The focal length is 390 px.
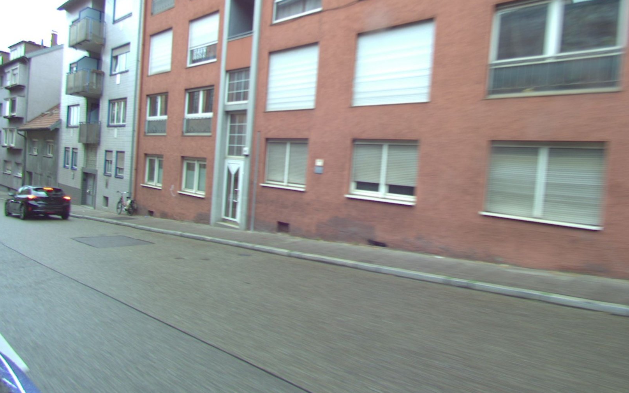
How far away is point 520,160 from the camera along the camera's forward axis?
24.9ft

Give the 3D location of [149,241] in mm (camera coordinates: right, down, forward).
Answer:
(-4636, 1238, 11043)

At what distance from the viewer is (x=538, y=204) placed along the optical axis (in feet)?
24.2

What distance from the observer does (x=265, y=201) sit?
41.0 ft

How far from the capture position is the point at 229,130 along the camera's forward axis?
14.2 m

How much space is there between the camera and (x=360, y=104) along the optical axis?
1004cm

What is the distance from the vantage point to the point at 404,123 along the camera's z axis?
9139mm

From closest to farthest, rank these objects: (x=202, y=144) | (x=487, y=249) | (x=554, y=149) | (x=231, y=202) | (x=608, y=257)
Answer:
(x=608, y=257) < (x=554, y=149) < (x=487, y=249) < (x=231, y=202) < (x=202, y=144)

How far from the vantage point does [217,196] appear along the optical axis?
14.3 metres

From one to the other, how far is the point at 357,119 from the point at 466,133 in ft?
9.41

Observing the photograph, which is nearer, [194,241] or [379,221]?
[379,221]

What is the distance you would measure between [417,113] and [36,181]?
32962 millimetres

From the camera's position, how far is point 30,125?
32.0 meters

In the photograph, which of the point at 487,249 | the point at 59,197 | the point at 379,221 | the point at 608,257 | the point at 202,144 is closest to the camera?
the point at 608,257

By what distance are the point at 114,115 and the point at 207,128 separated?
9.31 meters

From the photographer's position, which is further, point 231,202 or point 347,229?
point 231,202

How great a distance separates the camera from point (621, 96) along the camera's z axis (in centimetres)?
636

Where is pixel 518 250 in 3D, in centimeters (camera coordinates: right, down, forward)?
(396, 102, 752)

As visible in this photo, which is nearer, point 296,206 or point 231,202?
point 296,206

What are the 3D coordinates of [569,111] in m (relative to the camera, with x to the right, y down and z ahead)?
(4.60, -1.49, 6.87)

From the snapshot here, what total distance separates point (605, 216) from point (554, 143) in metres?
1.50

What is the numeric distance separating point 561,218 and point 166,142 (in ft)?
49.0

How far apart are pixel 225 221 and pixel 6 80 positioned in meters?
38.3
